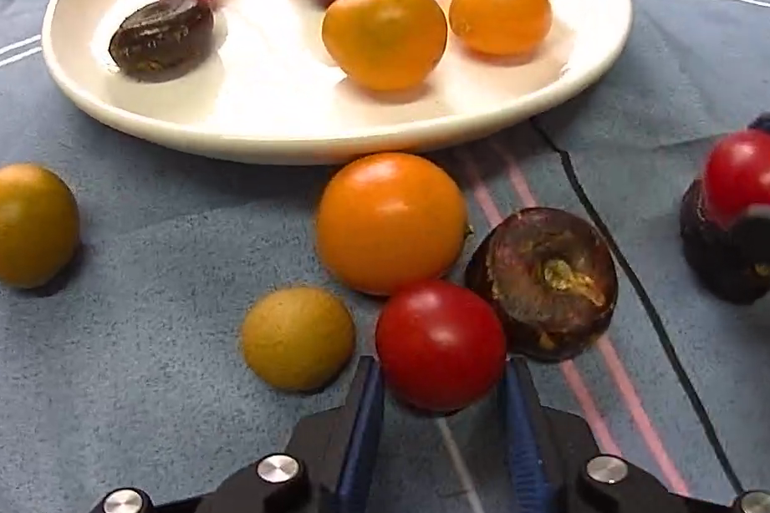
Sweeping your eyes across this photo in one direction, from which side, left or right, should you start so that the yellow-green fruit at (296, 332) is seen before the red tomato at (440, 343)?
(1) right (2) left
2
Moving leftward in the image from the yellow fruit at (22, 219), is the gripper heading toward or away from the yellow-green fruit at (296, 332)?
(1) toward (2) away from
2
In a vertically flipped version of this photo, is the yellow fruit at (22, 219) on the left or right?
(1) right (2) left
2
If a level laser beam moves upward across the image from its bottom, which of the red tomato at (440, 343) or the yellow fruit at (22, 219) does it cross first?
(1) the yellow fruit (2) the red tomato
2
